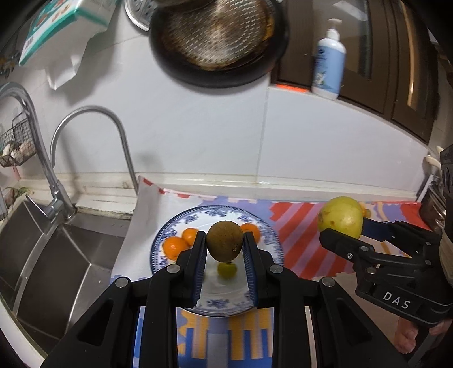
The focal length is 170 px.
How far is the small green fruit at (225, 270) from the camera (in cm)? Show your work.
Real span ≈ 3.0 cm
Opposite edges: (217, 271), (237, 270)
Apparent span = sqrt((237 - 217)^2 + (271 - 270)^2) = 20 px
Distance = focal length * real span / apparent span = 170 * 3.0 / 20 = 25.5 cm
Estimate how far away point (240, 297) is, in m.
0.21
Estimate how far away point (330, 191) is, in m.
0.37
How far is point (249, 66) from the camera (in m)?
0.21
